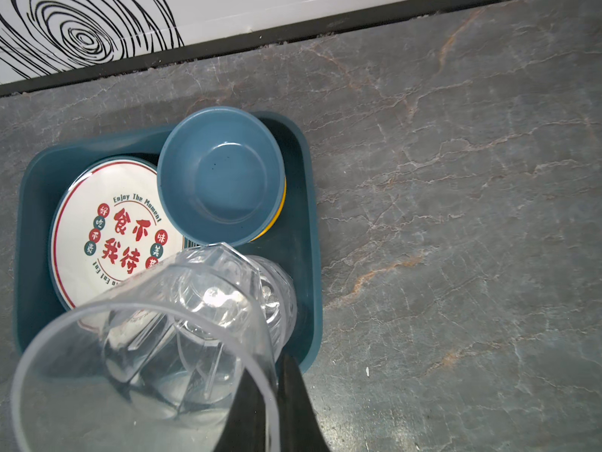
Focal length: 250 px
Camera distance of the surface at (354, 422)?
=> Around 29.0 centimeters.
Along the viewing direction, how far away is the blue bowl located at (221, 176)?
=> Around 25.3 centimeters.
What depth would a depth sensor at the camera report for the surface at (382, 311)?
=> Around 29.8 centimeters.
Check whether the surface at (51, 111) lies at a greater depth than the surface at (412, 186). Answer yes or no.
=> Yes.
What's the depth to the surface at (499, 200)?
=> Around 30.1 centimeters.
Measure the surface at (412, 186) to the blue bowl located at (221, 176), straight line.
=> Around 21.5 centimeters.
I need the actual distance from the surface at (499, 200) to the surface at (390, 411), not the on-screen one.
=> Around 24.2 centimeters.
